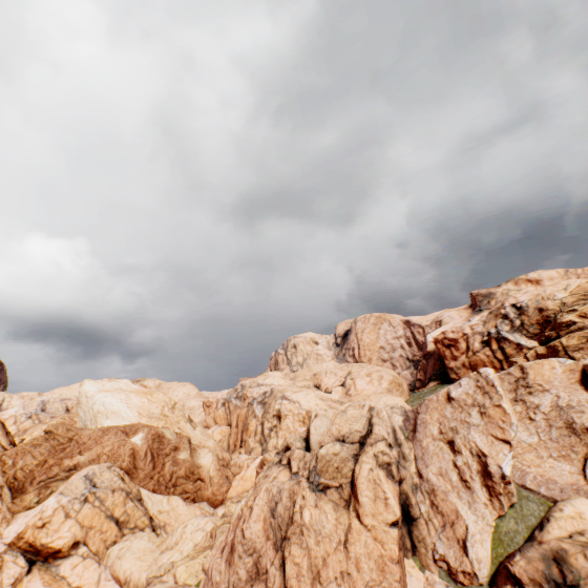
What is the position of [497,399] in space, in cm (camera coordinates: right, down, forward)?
(943, 496, 1499)

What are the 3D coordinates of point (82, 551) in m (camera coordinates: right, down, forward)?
(-17.42, 21.44, 27.38)

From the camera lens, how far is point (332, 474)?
1716 cm

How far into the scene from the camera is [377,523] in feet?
45.5

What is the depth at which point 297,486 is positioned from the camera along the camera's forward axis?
57.6ft

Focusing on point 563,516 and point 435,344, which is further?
point 435,344

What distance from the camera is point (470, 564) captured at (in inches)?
483

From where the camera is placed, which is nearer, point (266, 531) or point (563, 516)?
point (563, 516)

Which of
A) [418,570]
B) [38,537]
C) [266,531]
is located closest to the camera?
[418,570]

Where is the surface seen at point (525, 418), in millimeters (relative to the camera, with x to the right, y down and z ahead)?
(11425, 6207, 15853)

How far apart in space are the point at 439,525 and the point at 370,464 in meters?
3.75

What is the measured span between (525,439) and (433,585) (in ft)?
25.0

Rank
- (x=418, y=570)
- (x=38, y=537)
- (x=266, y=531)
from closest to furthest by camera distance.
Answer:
1. (x=418, y=570)
2. (x=266, y=531)
3. (x=38, y=537)

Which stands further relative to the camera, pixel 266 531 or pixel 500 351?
pixel 500 351

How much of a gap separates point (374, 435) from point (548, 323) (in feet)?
42.3

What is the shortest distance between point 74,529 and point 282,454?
810 inches

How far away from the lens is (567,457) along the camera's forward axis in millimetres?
13735

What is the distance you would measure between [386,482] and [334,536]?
3.46 metres

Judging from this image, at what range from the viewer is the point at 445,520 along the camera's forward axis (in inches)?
552

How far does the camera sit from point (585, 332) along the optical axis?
56.8 ft

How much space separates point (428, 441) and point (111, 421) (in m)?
46.4

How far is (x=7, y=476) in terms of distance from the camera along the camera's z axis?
33472mm

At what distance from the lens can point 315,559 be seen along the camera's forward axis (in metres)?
14.6
